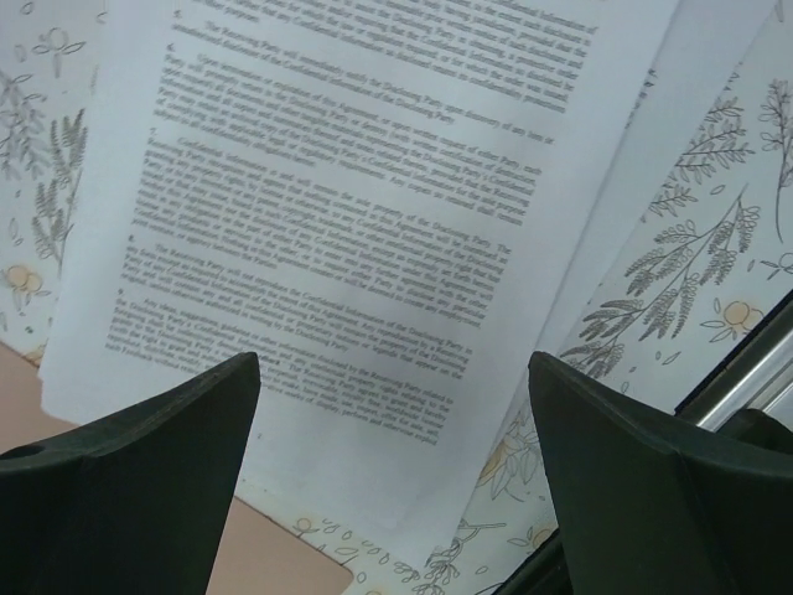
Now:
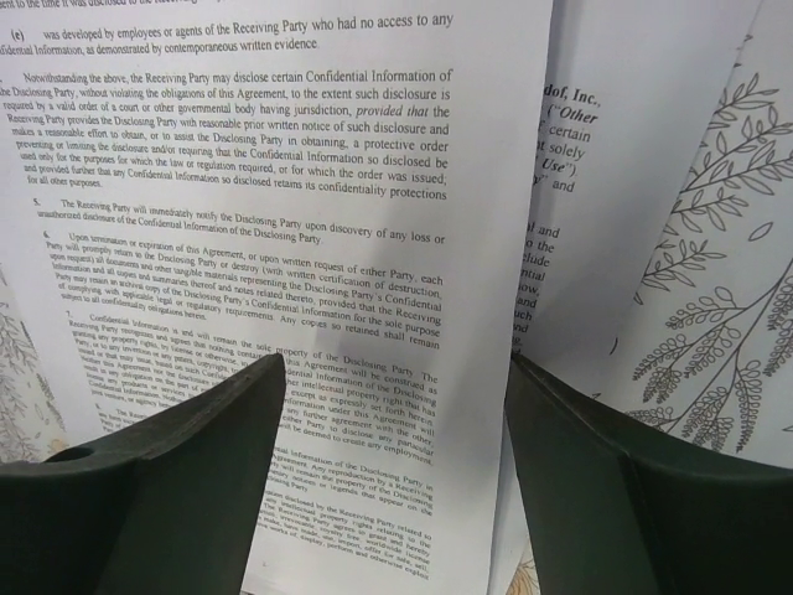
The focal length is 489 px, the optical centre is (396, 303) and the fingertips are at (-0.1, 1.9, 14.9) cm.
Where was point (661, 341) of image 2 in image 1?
[648, 250]
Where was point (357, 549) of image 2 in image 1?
[373, 417]
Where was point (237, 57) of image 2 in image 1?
out of view
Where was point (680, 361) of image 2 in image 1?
[656, 267]
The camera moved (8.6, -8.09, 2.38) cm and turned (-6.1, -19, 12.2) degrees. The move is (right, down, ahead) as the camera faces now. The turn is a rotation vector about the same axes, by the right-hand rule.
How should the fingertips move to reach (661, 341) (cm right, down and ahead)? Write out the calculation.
Match in image 1: (648, 250)
Lens distortion: small
Without the rotation = (648, 250) rotated by (6.1, 19, -12.2) degrees = (886, 84)
Disparity in y = 84 - 341 = -257 px
Pixels from centre = 84 - 303 = -219 px
Depth = (focal length * move down - pixels from centre * move ahead) / disparity = (489 * (-8.09) - (-219) * 2.38) / (-257) = (-3956.01 - (-521.22)) / (-257) = -3434.79 / (-257) = 13.4 cm
Right of the camera = (x - centre x) * depth / focal length = (661 - 396) * 13.4 / 489 = 7.3 cm
Down from the camera = (y - centre y) * depth / focal length = (341 - 303) * 13.4 / 489 = 1.0 cm
Offset = (right, down, depth) - fingertips = (7.3, 1.0, 13.4) - (-0.1, 1.9, 14.9) = (7.4, -0.9, -1.5) cm
Between the fingers? no
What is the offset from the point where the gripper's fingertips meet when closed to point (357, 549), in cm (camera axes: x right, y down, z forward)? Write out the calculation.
Match in image 1: (373, 417)
Lens distortion: small
Without the rotation = (373, 417) rotated by (6.1, 19, -12.2) degrees = (557, 352)
Disparity in x = 557 - 357 = 200 px
Pixels from centre = 557 - 396 = 161 px
Depth = (focal length * move right - pixels from centre * move ahead) / disparity = (489 * 8.6 - 161 * 2.38) / 200 = (4205.4 - 383.18) / 200 = 3822.22 / 200 = 19.1 cm
Right of the camera = (x - centre x) * depth / focal length = (357 - 396) * 19.1 / 489 = -1.5 cm
Down from the camera = (y - centre y) * depth / focal length = (549 - 303) * 19.1 / 489 = 9.6 cm
Offset = (right, down, depth) - fingertips = (-1.5, 9.6, 19.1) - (-0.1, 1.9, 14.9) = (-1.4, 7.7, 4.2) cm
Between the fingers? no
